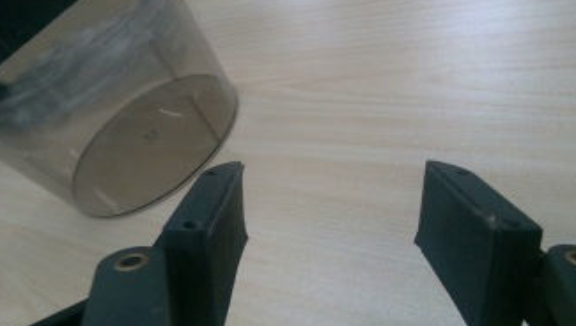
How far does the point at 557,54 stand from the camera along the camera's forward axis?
19.6 cm

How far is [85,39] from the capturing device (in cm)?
18.2

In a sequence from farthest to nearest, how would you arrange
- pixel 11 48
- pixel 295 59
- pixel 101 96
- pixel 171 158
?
pixel 295 59 → pixel 171 158 → pixel 101 96 → pixel 11 48

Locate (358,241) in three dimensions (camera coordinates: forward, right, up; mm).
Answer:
(172, 32, -35)

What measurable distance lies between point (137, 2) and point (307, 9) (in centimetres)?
17.9

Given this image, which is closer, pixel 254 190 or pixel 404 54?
pixel 254 190

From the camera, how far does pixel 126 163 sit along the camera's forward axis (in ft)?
0.731

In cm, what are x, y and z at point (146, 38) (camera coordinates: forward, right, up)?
(20.1, -7.3, 6.5)

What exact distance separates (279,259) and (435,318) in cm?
7.3

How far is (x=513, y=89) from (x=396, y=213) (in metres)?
0.091

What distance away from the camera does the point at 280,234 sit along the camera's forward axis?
7.52 inches

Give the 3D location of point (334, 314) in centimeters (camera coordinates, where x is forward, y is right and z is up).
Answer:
(15.5, 1.9, -6.1)

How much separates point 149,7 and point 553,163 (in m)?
0.204

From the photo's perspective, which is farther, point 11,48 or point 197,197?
point 11,48

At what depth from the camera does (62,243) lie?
0.254 m

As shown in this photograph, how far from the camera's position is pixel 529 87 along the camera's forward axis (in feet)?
0.621

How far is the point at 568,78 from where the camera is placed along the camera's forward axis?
7.22 inches

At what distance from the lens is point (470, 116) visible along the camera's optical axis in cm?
19.2

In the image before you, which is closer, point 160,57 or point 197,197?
point 197,197

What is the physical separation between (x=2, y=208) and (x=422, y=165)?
325 mm

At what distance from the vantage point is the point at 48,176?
0.223 m

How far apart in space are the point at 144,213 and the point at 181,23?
0.116m

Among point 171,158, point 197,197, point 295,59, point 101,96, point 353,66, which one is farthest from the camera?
point 295,59
